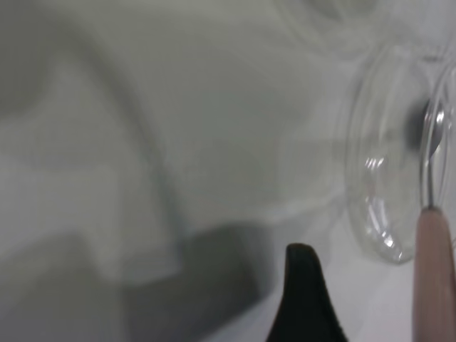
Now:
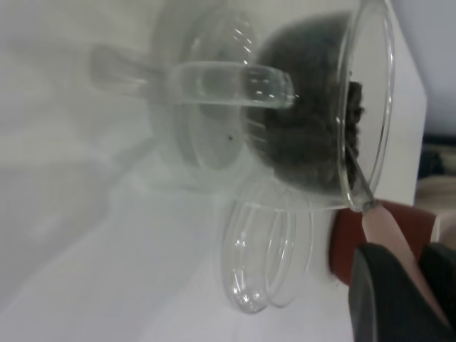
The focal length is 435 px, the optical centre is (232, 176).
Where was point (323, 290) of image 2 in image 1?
out of view
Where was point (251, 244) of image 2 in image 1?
[390, 162]
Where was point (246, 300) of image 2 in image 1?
[390, 244]
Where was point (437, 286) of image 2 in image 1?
on the gripper
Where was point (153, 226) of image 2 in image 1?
[230, 127]
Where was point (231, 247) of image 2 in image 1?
[361, 166]
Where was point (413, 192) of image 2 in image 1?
out of view
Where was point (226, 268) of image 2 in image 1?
[356, 199]
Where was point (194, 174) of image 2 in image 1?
[292, 41]
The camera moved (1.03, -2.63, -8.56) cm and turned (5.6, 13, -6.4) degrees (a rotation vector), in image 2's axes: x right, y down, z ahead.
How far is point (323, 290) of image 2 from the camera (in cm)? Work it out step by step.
In image 1: out of view, so can't triangulate
Depth by eye ≈ 43.4 cm
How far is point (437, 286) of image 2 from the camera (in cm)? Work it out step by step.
In image 1: it moves with the camera, so can't triangulate
Depth by eye ≈ 11.6 cm
